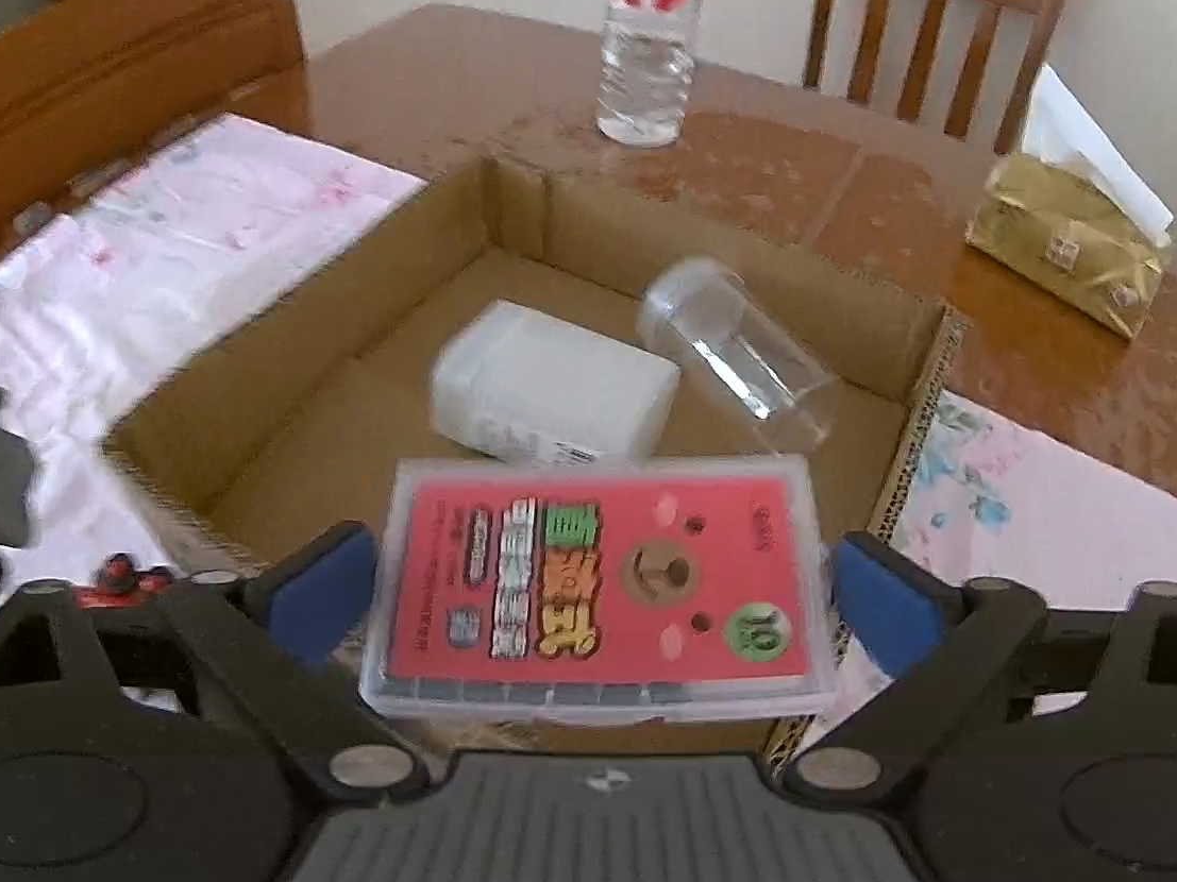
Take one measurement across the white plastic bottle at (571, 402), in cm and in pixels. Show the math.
Real size: about 9.3 cm
Endpoints: (437, 358), (662, 433)
Size in pixels = sqrt((662 - 437)^2 + (433 - 358)^2) = 237 px
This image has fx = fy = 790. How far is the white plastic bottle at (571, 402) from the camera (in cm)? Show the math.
Distance = focal length * real size / size in pixels = 790 * 9.3 / 237 = 31.0 cm
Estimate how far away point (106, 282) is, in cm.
42.3
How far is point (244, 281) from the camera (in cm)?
42.2
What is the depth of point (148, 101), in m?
0.589
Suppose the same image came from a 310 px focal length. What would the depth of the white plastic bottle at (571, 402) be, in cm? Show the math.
Distance = focal length * real size / size in pixels = 310 * 9.3 / 237 = 12.2 cm
